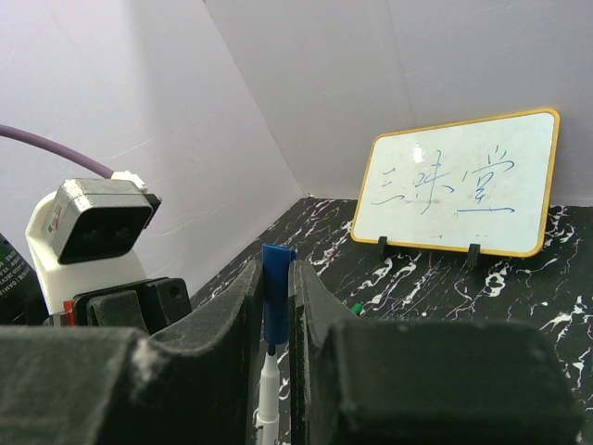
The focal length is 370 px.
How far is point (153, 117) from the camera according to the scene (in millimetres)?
755

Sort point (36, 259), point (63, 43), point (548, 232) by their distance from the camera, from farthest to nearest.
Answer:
point (63, 43) > point (548, 232) > point (36, 259)

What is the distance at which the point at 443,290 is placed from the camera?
0.497 meters

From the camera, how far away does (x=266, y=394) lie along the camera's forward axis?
15.5 cm

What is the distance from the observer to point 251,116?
2.947 ft

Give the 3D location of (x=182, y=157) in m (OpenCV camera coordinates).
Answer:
(-0.253, -0.151, 0.799)

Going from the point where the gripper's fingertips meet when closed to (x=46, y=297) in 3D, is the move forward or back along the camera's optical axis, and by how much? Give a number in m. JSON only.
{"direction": "forward", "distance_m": 0.032}

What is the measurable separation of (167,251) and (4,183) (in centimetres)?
31.0

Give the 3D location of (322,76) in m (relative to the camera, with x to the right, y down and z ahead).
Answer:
(0.051, -0.296, 0.721)

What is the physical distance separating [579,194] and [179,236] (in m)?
0.733

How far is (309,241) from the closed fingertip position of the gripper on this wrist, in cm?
62.4

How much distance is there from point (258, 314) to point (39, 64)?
0.738 metres

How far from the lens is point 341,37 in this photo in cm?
64.4

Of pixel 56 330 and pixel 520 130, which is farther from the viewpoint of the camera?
pixel 520 130

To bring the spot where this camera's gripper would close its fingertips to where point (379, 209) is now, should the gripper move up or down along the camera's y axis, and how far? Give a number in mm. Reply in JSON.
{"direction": "up", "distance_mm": 44}

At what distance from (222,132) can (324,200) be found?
0.965ft

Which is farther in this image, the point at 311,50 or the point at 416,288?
the point at 311,50

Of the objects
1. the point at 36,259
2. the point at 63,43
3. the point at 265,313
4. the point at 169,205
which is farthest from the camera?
the point at 169,205

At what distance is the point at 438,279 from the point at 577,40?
1.107ft

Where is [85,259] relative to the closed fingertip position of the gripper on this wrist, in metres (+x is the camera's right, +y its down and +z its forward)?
(-0.104, 0.001, 0.043)

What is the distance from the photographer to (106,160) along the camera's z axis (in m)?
0.706

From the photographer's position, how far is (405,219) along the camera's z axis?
58.8 cm

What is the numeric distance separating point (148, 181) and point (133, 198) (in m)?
0.614

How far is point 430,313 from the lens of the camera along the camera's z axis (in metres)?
0.474

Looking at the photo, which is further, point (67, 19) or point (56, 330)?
point (67, 19)

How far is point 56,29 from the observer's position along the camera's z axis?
0.639 m

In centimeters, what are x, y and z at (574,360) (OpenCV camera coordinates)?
(26.9, 13.0, 35.0)
